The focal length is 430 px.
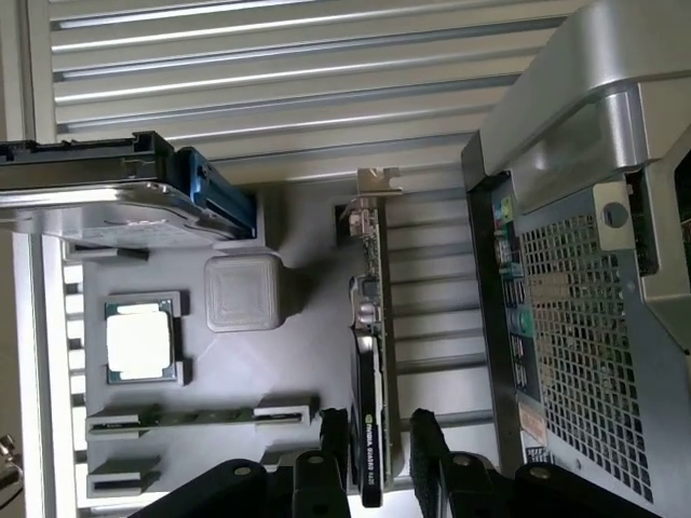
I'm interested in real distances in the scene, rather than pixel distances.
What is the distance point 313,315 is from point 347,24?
0.218 meters

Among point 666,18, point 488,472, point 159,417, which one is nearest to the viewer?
point 488,472

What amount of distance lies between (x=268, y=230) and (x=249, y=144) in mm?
80

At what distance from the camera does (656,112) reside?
0.137 metres

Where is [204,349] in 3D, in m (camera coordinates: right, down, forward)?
(-0.098, 0.060, 0.297)

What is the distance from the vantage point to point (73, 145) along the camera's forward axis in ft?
0.505

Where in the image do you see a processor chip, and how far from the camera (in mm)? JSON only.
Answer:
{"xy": [141, 339], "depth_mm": 284}

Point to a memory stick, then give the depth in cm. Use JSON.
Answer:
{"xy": [200, 416], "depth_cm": 28.3}

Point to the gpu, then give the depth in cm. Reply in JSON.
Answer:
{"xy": [369, 324], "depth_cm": 22.7}

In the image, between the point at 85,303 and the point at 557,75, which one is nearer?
the point at 557,75

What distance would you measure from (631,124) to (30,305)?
37.3 centimetres

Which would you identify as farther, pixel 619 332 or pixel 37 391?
pixel 37 391

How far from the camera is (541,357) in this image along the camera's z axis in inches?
9.36

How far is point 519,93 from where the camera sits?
193 mm

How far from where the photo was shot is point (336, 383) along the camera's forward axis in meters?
0.296

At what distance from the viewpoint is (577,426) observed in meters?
0.202

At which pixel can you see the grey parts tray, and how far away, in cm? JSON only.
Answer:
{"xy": [303, 356], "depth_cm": 29.7}

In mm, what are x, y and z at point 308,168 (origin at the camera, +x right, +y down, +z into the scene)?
(-27, -70, 311)

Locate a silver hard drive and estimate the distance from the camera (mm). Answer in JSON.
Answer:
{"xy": [108, 201], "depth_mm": 159}

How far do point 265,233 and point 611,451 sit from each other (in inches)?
8.20

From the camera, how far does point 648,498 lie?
0.509 feet

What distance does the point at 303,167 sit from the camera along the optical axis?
31.1cm
